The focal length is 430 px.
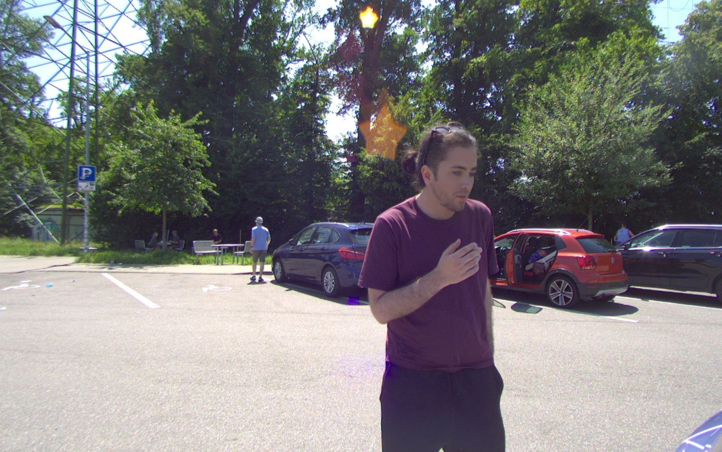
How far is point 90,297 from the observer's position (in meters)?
8.81

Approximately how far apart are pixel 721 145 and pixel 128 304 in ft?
80.3

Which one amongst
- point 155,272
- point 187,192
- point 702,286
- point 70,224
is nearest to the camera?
point 702,286

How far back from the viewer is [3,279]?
37.5ft

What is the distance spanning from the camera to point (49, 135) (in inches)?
2043

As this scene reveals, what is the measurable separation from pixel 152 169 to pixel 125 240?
586 inches

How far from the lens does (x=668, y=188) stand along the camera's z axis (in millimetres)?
19918

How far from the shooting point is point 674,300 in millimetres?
9249

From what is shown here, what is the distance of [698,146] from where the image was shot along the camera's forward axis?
21357 millimetres

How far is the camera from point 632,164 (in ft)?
51.3

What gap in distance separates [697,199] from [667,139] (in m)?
3.52

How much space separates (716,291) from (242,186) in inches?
857

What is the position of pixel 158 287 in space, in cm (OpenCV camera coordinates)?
(-486, 141, 1028)

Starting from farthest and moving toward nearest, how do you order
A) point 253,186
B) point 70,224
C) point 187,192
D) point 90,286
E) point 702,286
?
point 70,224 > point 253,186 > point 187,192 > point 90,286 > point 702,286

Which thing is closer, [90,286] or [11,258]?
[90,286]

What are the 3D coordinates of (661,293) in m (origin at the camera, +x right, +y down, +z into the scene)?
(6.85, 1.49, 10.13)

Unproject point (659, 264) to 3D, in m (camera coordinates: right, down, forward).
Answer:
(6.45, 0.79, 9.59)

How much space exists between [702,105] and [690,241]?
1595 cm

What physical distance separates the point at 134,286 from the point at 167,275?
7.38 feet

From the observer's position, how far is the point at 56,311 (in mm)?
7357

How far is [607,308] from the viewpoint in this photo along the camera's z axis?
26.9 feet

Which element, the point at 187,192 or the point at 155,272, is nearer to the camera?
the point at 155,272
